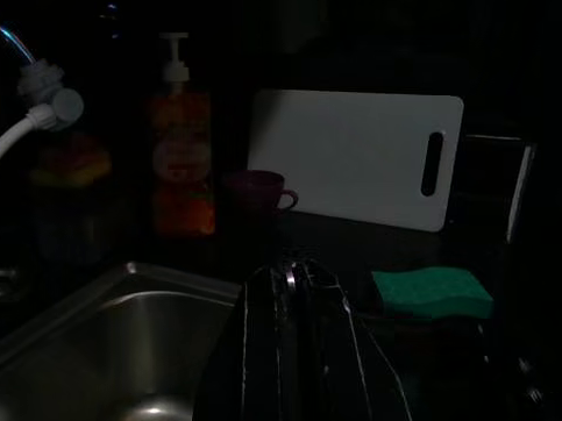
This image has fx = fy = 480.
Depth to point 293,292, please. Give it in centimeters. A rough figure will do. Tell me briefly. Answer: The distance from the camera to point 293,292 is 9 cm.
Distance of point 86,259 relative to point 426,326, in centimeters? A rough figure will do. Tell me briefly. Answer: From point 426,326 to point 86,259 it is 40 cm.
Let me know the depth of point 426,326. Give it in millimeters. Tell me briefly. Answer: The camera sees point 426,326 at a depth of 480 mm.
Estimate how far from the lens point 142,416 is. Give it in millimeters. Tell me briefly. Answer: The camera is separated from point 142,416 by 571 mm.
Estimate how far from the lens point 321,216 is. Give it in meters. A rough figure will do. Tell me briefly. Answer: The range from the camera to point 321,216 is 0.74 m.
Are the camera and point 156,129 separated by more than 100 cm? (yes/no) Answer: no
